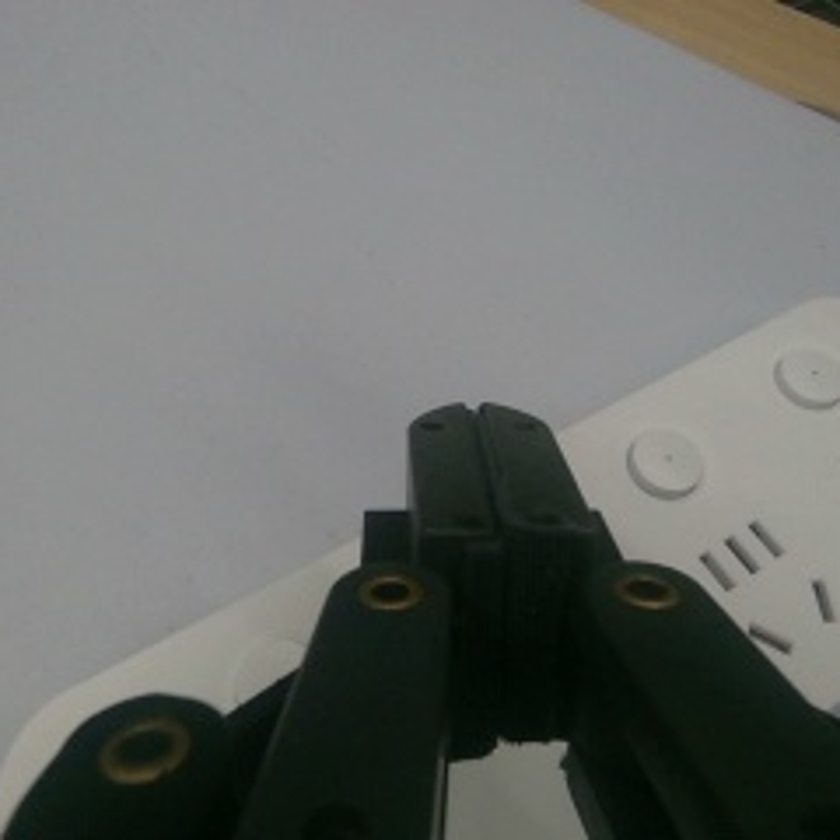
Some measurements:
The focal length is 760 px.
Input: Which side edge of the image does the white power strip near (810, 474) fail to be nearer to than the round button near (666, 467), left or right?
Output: left
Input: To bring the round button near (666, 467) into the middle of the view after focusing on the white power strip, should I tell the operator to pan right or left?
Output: left
